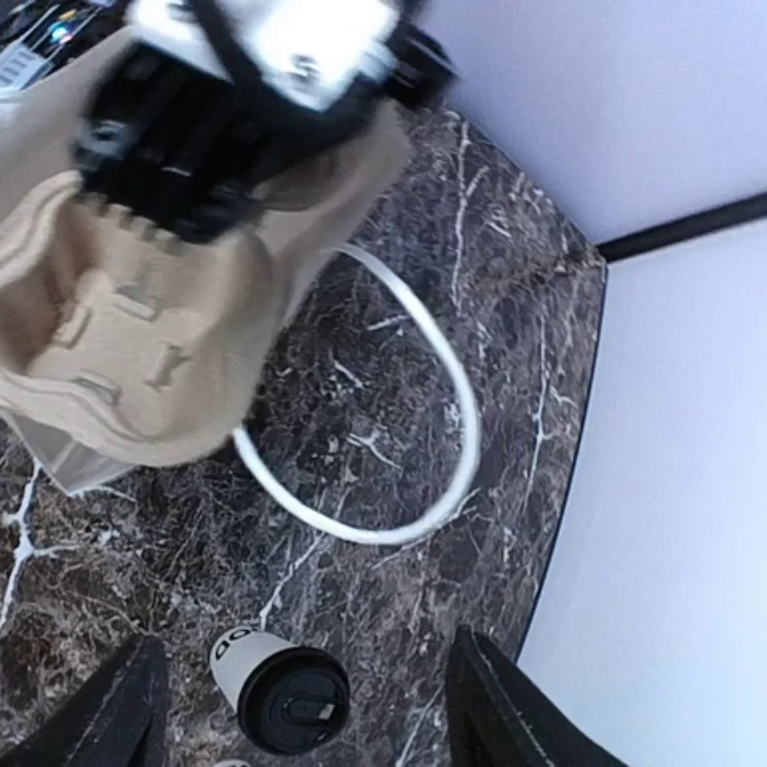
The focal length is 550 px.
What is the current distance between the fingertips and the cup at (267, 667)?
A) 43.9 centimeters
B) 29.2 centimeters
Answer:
B
